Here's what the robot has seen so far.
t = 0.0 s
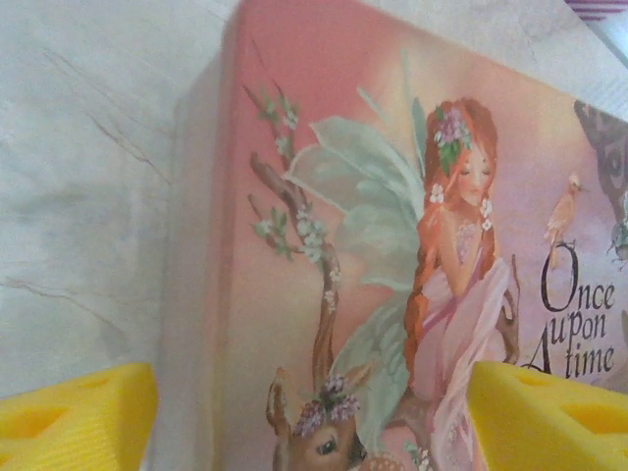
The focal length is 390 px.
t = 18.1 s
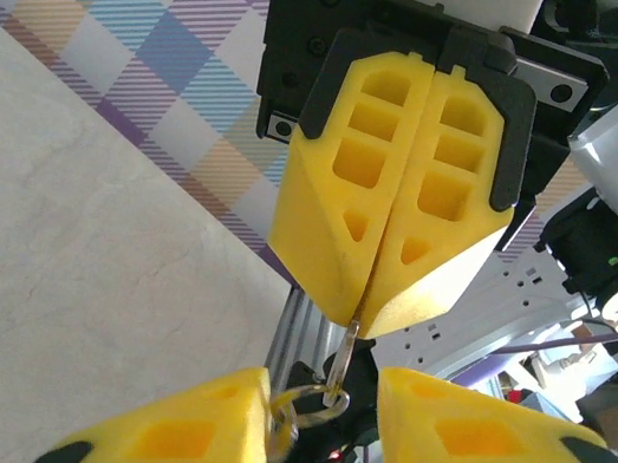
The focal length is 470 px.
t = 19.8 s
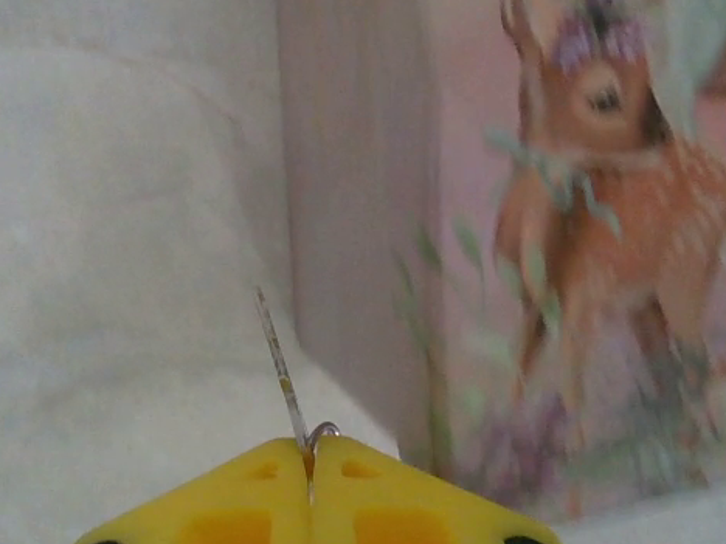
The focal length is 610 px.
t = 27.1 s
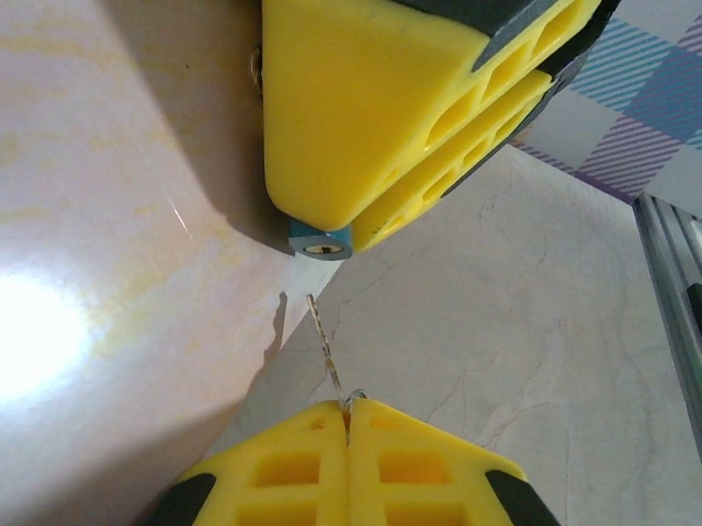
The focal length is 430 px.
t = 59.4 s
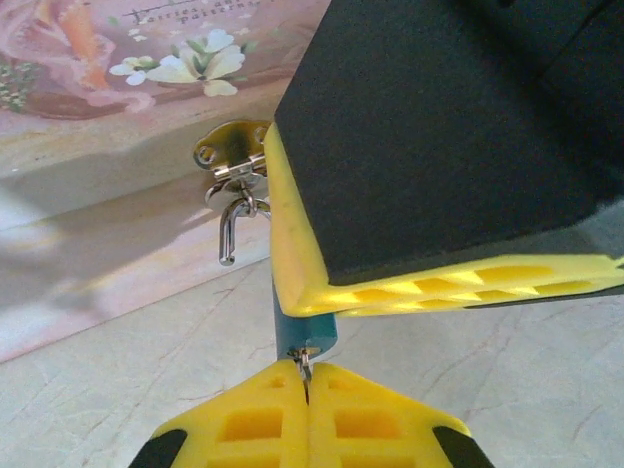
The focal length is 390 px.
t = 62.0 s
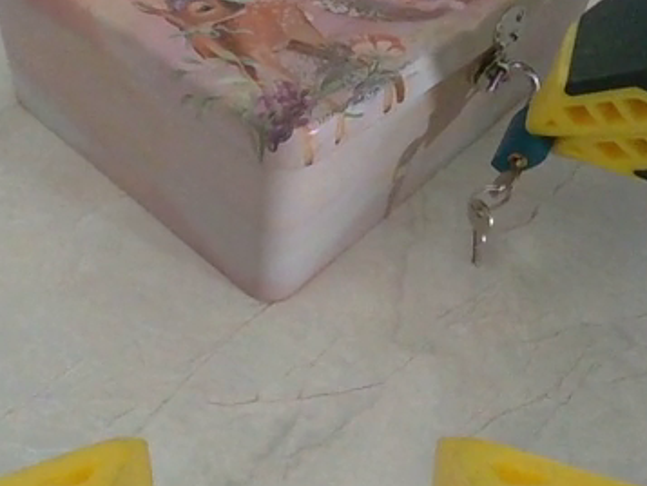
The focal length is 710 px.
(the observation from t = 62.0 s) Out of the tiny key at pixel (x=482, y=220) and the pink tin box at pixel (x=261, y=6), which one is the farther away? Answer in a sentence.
Given the tiny key at pixel (x=482, y=220) and the pink tin box at pixel (x=261, y=6), the farther one from the lens is the tiny key.
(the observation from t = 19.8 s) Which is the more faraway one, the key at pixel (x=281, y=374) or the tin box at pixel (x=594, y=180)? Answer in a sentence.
For the key at pixel (x=281, y=374) versus the tin box at pixel (x=594, y=180), the deeper object is the key.
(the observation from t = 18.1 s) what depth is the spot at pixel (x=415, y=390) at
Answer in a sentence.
The estimated depth of the spot at pixel (x=415, y=390) from the camera is 7.9 centimeters.
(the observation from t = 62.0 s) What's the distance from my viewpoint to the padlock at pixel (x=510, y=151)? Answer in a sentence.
The padlock at pixel (x=510, y=151) has a depth from the camera of 26.8 centimeters.
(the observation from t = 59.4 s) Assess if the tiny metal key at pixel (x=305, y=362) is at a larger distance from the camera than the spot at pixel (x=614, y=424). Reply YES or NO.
NO
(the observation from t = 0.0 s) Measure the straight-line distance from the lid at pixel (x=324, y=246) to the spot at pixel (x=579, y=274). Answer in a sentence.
A string stretched from the lid at pixel (x=324, y=246) to the spot at pixel (x=579, y=274) would measure 12.5 centimeters.
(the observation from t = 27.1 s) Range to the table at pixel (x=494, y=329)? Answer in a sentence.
The table at pixel (x=494, y=329) sits 30.0 centimeters from the camera.
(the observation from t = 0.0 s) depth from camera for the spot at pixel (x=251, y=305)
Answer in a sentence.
From the lens, the spot at pixel (x=251, y=305) is about 8.2 centimeters away.
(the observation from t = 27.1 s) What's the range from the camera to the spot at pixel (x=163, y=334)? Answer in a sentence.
The z-distance from the camera to the spot at pixel (x=163, y=334) is 6.1 centimeters.
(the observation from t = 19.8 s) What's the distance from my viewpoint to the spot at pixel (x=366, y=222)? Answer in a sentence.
The spot at pixel (x=366, y=222) sits 10.7 centimeters from the camera.
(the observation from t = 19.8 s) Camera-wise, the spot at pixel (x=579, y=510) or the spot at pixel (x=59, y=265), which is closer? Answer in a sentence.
Between the spot at pixel (x=579, y=510) and the spot at pixel (x=59, y=265), the one more in the foreground is the spot at pixel (x=579, y=510).
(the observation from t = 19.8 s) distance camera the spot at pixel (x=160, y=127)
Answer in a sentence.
Measured from the camera, the spot at pixel (x=160, y=127) is 15.0 centimeters away.
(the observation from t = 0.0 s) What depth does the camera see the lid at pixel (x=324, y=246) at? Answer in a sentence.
The z-distance from the camera to the lid at pixel (x=324, y=246) is 9.0 centimeters.
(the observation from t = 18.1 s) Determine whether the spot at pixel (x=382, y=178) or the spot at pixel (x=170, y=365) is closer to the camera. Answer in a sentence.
Between the spot at pixel (x=170, y=365) and the spot at pixel (x=382, y=178), the nearer to the camera turns out to be the spot at pixel (x=382, y=178).
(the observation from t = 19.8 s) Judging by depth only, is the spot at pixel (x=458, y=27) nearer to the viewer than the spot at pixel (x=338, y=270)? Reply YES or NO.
YES
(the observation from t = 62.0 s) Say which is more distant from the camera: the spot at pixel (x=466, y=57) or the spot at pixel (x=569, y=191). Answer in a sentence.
Between the spot at pixel (x=569, y=191) and the spot at pixel (x=466, y=57), the one that lies farther from the camera is the spot at pixel (x=569, y=191).
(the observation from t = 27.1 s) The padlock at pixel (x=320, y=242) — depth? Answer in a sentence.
The camera sees the padlock at pixel (x=320, y=242) at a depth of 8.2 centimeters.
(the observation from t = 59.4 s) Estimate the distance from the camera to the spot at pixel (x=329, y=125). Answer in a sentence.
Measured from the camera, the spot at pixel (x=329, y=125) is 6.1 centimeters away.
